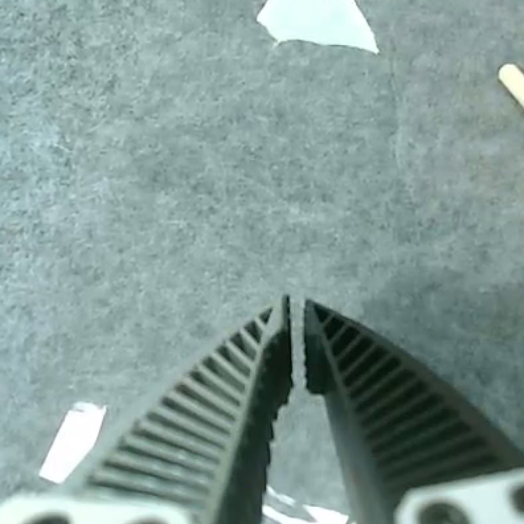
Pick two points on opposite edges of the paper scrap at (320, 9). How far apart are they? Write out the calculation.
Actual size ≈ 3.2 cm
Opposite edges: (265, 3), (362, 15)
Size in pixels = √((362 - 265)² + (15 - 3)²) = 98 px
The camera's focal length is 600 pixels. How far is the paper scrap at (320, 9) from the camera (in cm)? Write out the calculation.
Distance = focal length × actual size / size in pixels = 600 × 3.2 / 98 = 19.6 cm
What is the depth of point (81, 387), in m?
0.172
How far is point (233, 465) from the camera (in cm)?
8.3
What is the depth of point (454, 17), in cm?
17.4
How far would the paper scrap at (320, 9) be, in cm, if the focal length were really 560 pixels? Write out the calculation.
Distance = focal length × actual size / size in pixels = 560 × 3.2 / 98 = 18.3 cm
